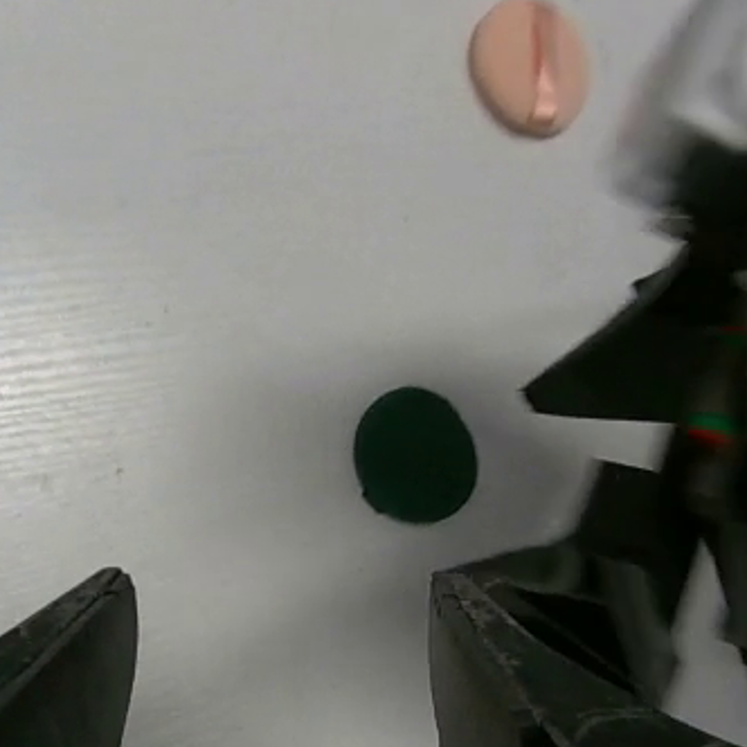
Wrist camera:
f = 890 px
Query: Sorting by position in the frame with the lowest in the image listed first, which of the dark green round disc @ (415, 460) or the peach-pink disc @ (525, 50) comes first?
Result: the dark green round disc
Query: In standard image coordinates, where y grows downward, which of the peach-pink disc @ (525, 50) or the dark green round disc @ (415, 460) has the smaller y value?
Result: the peach-pink disc
